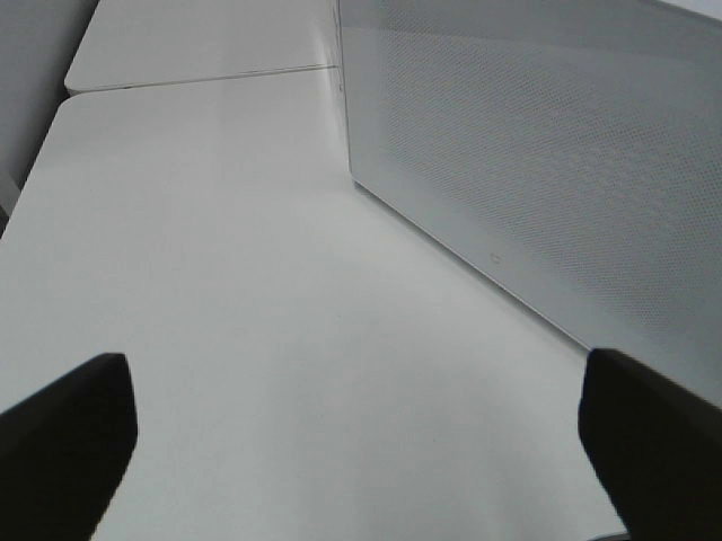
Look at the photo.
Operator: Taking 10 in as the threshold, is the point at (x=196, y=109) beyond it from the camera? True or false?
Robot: True
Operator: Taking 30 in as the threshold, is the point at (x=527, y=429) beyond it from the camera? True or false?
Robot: False
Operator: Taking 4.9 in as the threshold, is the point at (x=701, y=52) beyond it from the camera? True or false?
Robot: True
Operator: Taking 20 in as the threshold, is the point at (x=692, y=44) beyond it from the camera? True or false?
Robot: False
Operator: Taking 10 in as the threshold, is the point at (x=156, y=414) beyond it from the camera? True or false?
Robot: True
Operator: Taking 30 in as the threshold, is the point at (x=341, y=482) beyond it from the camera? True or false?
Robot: False
